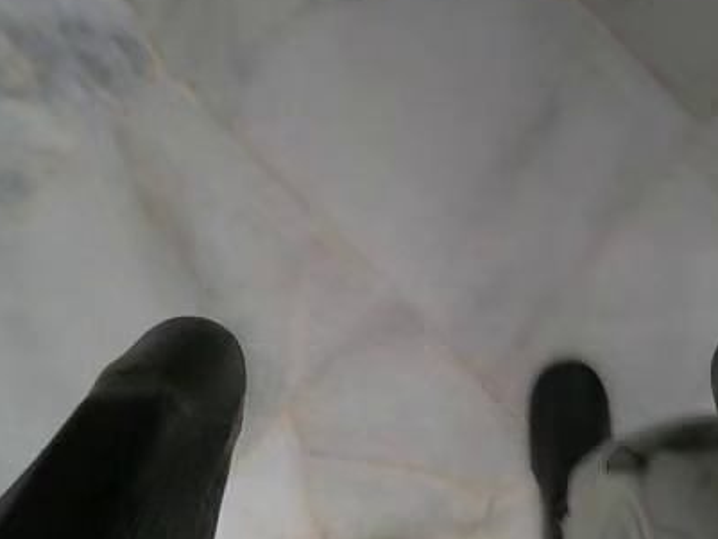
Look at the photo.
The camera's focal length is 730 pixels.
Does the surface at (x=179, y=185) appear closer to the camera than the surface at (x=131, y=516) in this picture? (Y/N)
N
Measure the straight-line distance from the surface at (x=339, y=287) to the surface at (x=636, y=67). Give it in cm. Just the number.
30
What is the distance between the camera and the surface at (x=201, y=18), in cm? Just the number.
63
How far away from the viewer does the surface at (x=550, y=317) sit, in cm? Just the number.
58
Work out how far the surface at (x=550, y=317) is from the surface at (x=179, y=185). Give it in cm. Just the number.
33
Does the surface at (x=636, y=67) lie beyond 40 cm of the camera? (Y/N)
Y
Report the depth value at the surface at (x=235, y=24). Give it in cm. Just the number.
63
